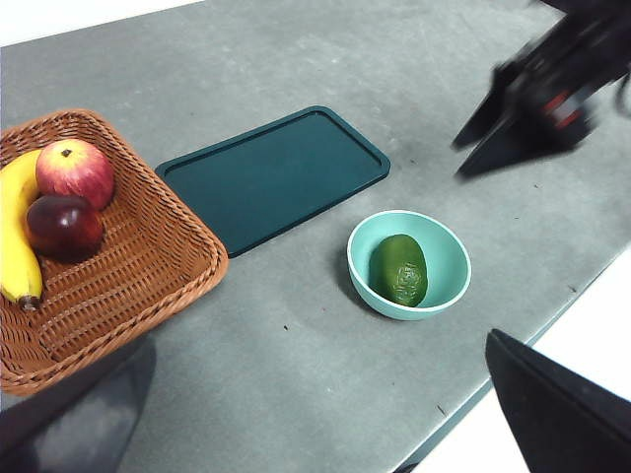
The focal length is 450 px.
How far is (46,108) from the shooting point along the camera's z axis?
593 mm

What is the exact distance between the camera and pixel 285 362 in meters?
0.411

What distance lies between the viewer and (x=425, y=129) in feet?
2.139

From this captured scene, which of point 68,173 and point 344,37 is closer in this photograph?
point 68,173

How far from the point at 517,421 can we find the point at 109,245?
1.443 feet

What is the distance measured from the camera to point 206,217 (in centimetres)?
50.2

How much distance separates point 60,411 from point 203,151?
1.678 feet

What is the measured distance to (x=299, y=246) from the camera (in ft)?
1.630

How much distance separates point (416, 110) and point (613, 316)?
1.244 feet

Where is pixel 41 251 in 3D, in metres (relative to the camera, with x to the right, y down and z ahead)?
(-0.258, 0.014, 0.414)

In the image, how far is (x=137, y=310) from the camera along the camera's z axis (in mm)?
416

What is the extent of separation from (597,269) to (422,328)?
0.235m

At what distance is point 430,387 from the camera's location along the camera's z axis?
411 mm

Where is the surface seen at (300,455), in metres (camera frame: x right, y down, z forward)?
(-0.018, 0.177, 0.364)

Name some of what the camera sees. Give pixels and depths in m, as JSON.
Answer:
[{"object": "banana", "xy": [15, 236], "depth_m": 0.406}, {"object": "dark green tray", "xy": [274, 174], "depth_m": 0.557}, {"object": "red-orange apple", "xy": [73, 172], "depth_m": 0.430}, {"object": "dark maroon fruit", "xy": [65, 226], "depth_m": 0.402}]

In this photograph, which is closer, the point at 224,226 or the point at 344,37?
the point at 224,226

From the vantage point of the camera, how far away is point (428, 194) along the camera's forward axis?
1.867ft

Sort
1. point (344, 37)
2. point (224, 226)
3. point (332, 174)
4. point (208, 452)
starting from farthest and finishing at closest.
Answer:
point (344, 37)
point (332, 174)
point (224, 226)
point (208, 452)
